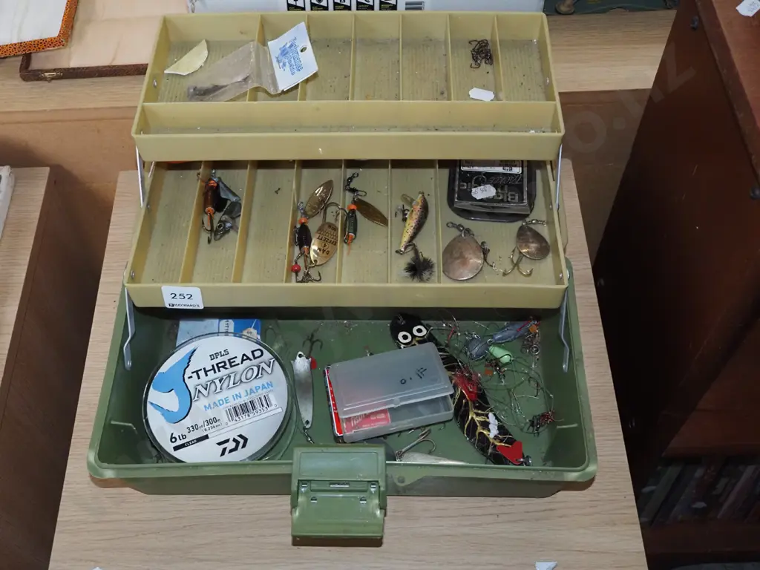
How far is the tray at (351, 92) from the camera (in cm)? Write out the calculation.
Edge pixels: (141, 92), (557, 89)
Physical span ≈ 30.9 cm
Span in the image = √((557 − 141)² + (92 − 89)²) = 416 px
Focal length ≈ 830 px
Distance = focal length × physical span / span in the image = 830 × 30.9 / 416 = 61.7 cm
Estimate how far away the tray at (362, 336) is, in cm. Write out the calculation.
Edge pixels: (92, 428), (585, 380)
Physical span ≈ 35.0 cm
Span in the image = √((585 − 92)² + (428 − 380)²) = 495 px
Distance = focal length × physical span / span in the image = 830 × 35.0 / 495 = 58.7 cm
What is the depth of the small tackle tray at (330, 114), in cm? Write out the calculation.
Edge pixels: (143, 84), (554, 84)
Physical span ≈ 30.5 cm
Span in the image = 554 − 143 = 411 px
Distance = focal length × physical span / span in the image = 830 × 30.5 / 411 = 61.6 cm
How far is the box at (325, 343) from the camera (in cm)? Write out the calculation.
Edge pixels: (88, 447), (590, 404)
Physical span ≈ 35.7 cm
Span in the image = √((590 − 88)² + (447 − 404)²) = 504 px
Distance = focal length × physical span / span in the image = 830 × 35.7 / 504 = 58.8 cm
